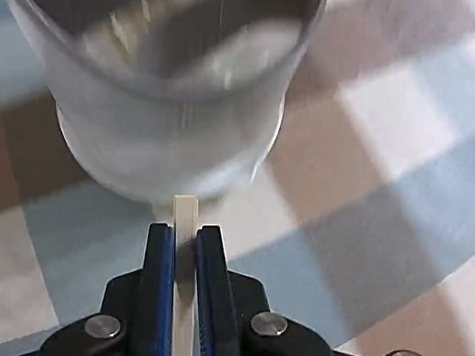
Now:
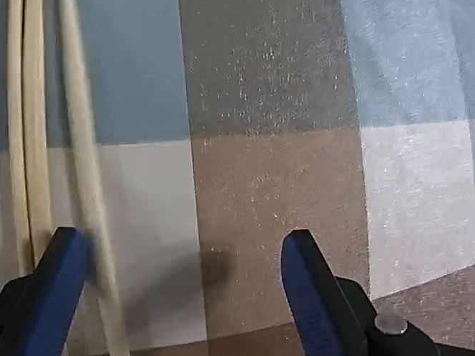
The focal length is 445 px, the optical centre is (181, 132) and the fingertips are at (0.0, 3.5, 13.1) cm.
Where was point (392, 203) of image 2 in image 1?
out of view
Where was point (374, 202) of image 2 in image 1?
[467, 319]
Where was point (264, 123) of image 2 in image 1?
[388, 309]
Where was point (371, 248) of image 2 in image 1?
[474, 349]
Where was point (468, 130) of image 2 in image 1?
out of view
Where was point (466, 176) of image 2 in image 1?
out of view
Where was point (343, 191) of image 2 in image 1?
[446, 325]
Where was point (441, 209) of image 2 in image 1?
out of view
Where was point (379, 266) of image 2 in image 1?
out of view
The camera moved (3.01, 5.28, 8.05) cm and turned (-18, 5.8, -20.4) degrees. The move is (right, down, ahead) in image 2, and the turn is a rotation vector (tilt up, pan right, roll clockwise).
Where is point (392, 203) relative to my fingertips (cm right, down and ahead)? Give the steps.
In image 1: out of view, so can't triangulate
Depth by eye: about 14.4 cm
Right of the camera: about 7.5 cm
Down from the camera: about 2.5 cm
From the fingertips = (right, down, depth) - fingertips = (7.5, 2.5, 14.4) - (0.0, 3.5, 13.1) = (7.5, -1.0, 1.3) cm
Would closing now pinch that exact spot? no
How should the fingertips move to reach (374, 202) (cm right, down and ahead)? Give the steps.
In image 1: (467, 319)
Lens distortion: too large to triangulate
Depth by eye: about 14.2 cm
Right of the camera: about 6.7 cm
Down from the camera: about 2.4 cm
From the fingertips = (right, down, depth) - fingertips = (6.7, 2.4, 14.2) - (0.0, 3.5, 13.1) = (6.7, -1.1, 1.1) cm
Would closing now pinch that exact spot? no
